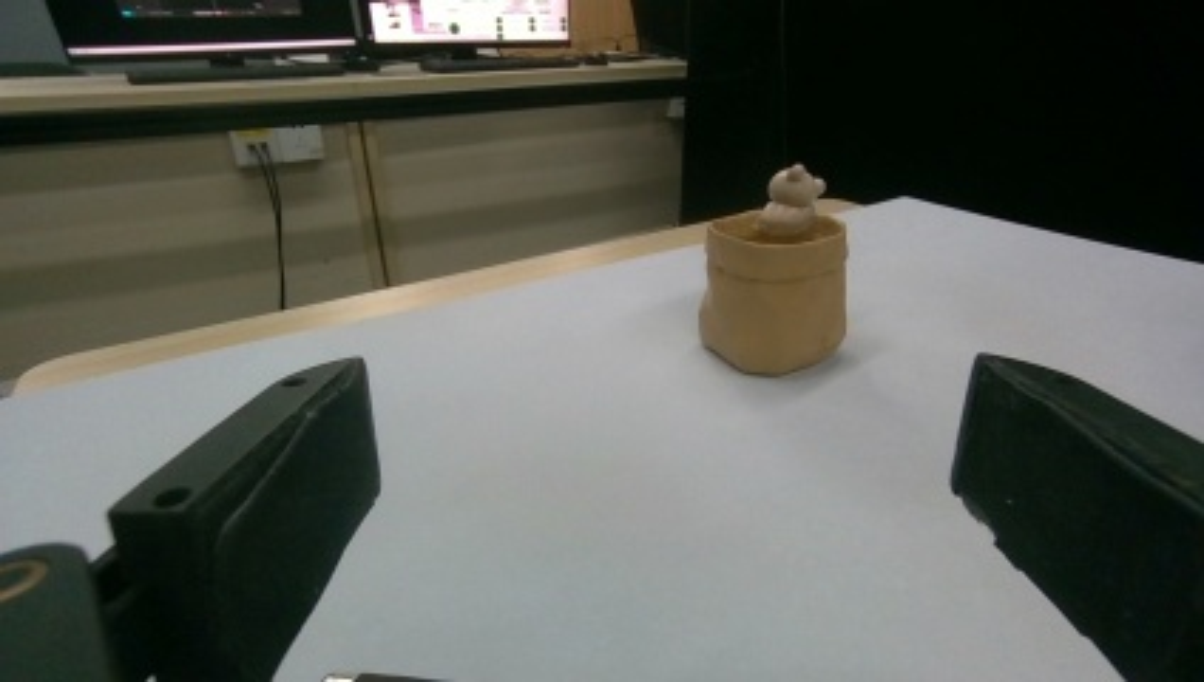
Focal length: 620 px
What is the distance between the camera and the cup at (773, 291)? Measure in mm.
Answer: Somewhere near 319 millimeters.
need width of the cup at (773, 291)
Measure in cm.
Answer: I'd say 7.5 centimeters.
